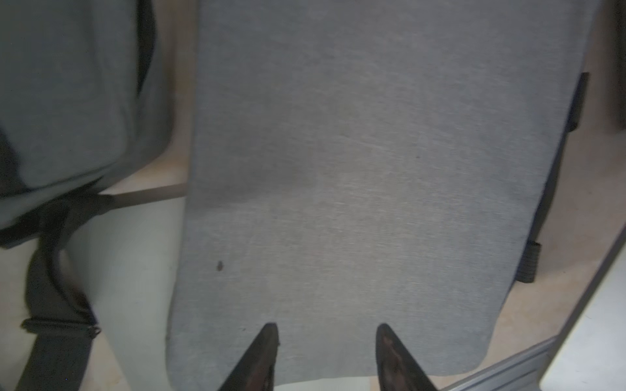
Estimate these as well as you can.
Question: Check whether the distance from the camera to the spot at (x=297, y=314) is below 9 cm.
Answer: nope

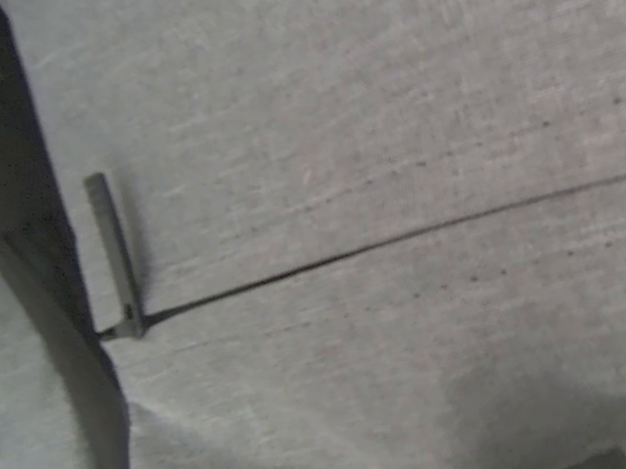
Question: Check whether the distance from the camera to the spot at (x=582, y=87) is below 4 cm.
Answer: nope

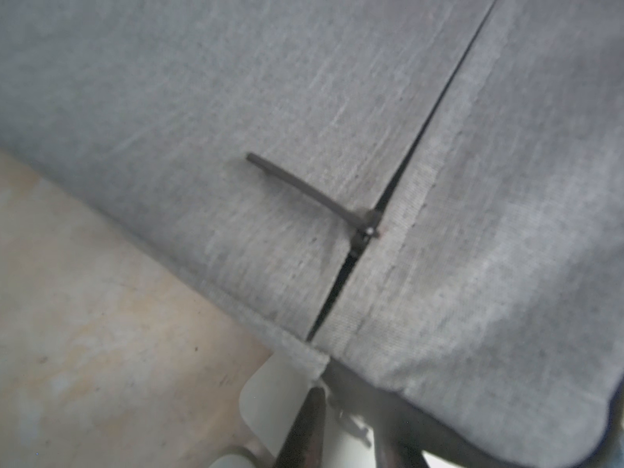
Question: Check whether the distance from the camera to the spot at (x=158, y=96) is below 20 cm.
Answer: yep

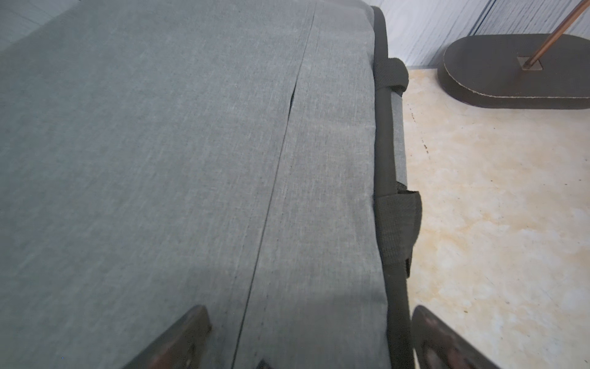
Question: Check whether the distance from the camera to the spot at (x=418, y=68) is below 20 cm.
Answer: nope

